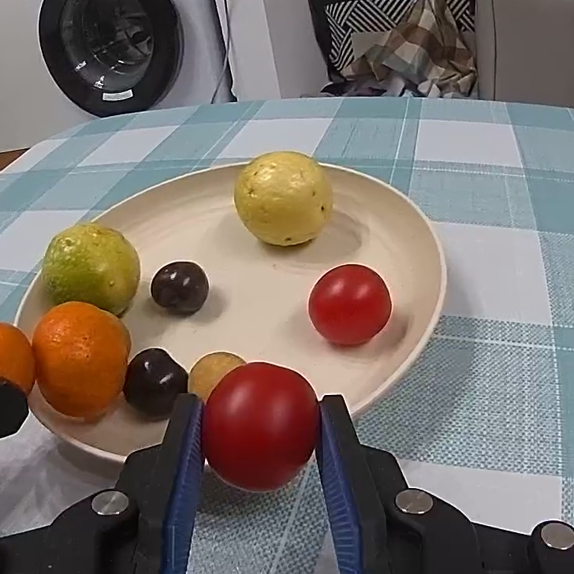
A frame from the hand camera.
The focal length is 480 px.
Input: the tomato how wide
Options: 2.7 cm | 4.9 cm | 1.5 cm | 0.9 cm
Output: 2.7 cm
Input: Looking at this photo, what's the depth of the tomato?
Options: 18.9 cm | 10.5 cm
Output: 10.5 cm
